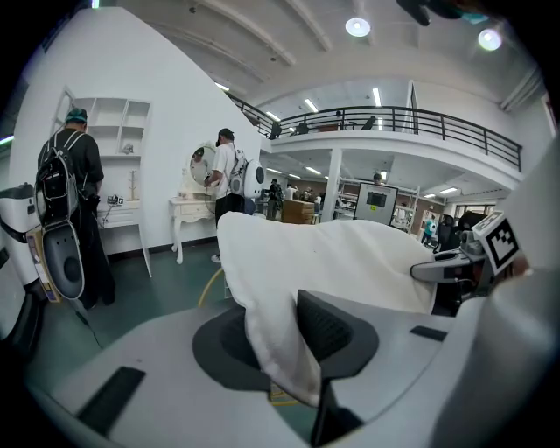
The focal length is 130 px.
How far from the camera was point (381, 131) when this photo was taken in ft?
7.01

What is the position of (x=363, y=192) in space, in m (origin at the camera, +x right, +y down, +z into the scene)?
(0.897, -0.371, 1.311)

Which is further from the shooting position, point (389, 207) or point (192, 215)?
point (192, 215)

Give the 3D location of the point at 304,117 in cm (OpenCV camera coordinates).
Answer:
(71.2, -345.3, 347.8)

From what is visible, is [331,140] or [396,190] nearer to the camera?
[396,190]

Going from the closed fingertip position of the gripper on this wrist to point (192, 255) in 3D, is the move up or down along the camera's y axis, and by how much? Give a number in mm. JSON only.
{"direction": "down", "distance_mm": 349}

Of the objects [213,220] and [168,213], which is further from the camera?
[213,220]

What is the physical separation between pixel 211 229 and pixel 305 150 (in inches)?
129.27

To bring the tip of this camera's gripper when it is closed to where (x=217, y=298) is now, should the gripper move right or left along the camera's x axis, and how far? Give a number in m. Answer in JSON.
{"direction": "left", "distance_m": 0.583}

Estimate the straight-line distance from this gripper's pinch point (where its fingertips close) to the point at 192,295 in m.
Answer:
1.33

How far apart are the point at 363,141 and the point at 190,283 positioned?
4057 millimetres

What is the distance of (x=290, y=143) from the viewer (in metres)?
3.70

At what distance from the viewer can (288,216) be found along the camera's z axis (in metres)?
4.23

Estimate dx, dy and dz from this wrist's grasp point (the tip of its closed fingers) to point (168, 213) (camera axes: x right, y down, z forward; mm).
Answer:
(-1542, -233, 1348)

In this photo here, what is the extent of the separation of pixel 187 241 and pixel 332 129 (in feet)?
14.42

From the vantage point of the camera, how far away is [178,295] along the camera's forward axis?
0.93 m

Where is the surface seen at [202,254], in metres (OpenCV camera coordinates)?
(-1.119, 0.391, 1.674)

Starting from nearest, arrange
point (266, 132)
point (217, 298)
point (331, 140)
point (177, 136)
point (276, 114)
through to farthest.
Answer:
point (217, 298)
point (177, 136)
point (331, 140)
point (266, 132)
point (276, 114)

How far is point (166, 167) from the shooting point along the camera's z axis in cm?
128.3

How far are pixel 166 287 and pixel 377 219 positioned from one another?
2262 millimetres

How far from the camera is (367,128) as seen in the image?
273.5 centimetres

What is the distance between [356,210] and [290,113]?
22.523 ft

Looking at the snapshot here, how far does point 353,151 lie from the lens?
9.573 feet

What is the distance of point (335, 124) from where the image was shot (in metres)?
3.00

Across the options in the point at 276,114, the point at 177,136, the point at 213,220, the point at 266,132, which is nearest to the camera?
the point at 177,136

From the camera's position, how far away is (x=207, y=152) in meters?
1.64

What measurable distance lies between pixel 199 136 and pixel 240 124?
0.77 meters
